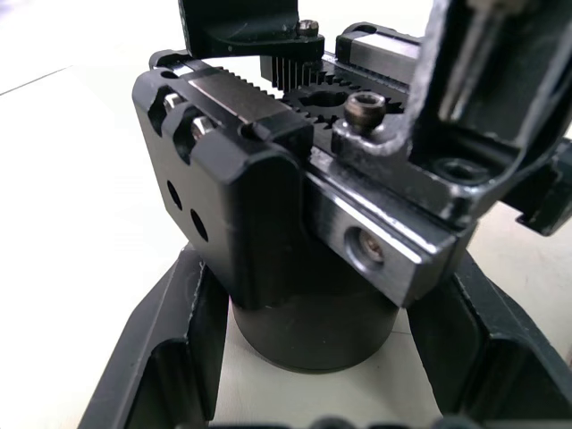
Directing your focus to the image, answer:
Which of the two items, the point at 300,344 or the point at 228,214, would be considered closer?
the point at 228,214

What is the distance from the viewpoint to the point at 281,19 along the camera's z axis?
0.08m

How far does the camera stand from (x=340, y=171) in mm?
56

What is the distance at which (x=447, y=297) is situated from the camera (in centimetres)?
6.6

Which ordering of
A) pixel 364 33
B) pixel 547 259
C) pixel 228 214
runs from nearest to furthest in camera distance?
pixel 228 214 < pixel 364 33 < pixel 547 259

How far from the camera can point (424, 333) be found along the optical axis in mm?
74

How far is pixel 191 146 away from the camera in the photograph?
0.199ft

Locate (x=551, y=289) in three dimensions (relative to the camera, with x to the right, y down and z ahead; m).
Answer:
(0.080, 0.024, 0.103)

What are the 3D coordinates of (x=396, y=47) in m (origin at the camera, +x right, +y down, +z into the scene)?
(0.022, -0.032, 0.068)

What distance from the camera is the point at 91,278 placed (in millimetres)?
109

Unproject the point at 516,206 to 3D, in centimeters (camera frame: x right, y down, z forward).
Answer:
(4.4, -0.1, 6.6)

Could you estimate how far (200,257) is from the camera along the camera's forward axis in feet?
0.23

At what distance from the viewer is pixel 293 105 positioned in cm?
6.6

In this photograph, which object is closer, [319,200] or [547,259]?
[319,200]

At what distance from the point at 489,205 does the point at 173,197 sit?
0.184 feet

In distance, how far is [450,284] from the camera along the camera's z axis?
66mm

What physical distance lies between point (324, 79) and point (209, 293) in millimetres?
49

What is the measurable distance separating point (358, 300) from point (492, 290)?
2.5 centimetres

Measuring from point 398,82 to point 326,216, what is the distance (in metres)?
0.03

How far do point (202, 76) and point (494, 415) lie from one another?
84 millimetres

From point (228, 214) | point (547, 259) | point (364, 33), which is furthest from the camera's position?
point (547, 259)

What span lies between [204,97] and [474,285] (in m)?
0.06

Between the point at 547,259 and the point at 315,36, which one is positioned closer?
the point at 315,36
